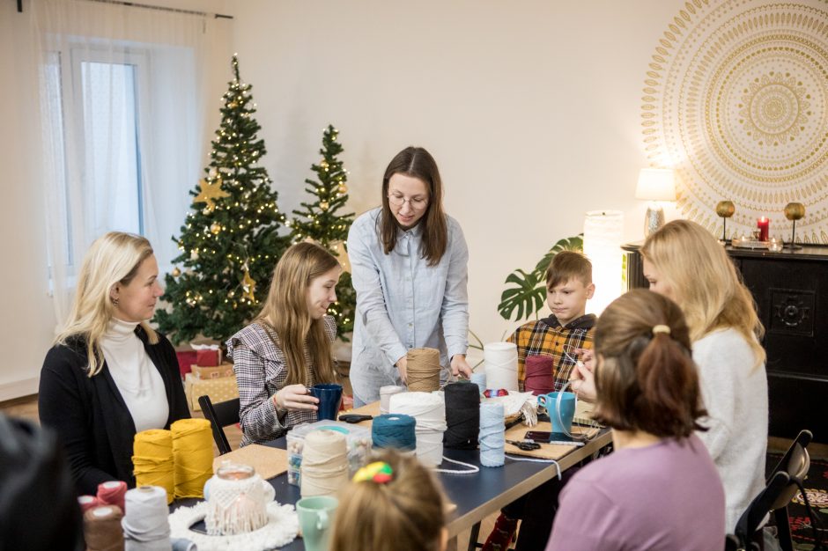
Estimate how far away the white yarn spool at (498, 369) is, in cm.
276.4
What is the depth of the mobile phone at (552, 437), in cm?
239.5
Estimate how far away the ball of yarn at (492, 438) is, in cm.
216.0
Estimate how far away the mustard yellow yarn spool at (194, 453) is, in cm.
196.8
